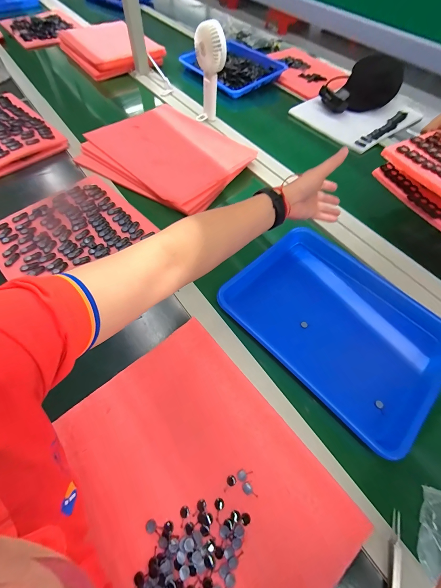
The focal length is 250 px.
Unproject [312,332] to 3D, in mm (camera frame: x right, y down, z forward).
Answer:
(156, 64, 418)

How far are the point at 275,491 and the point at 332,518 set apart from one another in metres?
0.071

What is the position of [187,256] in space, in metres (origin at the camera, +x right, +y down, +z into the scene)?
(-0.039, -0.045, 0.293)

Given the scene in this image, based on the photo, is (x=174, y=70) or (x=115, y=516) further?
(x=174, y=70)

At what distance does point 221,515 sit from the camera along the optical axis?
0.287 meters

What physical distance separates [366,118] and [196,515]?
3.393 ft

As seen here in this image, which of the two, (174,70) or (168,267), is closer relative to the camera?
(168,267)

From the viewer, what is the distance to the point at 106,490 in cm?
29.6

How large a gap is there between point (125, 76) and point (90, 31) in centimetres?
38.1

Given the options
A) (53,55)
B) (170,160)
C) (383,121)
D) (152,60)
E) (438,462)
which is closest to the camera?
(438,462)

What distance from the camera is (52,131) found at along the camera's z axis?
0.647 metres

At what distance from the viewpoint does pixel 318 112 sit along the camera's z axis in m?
0.770

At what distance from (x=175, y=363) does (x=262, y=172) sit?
0.535 m

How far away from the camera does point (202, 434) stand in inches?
13.04

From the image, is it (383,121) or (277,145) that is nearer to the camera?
(383,121)

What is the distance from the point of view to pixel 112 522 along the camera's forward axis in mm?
280

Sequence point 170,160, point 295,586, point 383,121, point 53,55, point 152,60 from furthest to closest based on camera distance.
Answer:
point 53,55
point 152,60
point 383,121
point 170,160
point 295,586

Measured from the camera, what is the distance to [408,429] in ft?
1.087

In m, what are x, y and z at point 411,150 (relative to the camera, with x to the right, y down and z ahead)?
(0.314, -0.237, 0.407)

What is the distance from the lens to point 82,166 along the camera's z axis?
603mm

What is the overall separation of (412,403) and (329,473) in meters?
0.160

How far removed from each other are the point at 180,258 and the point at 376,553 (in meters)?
0.398

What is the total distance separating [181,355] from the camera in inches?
14.82
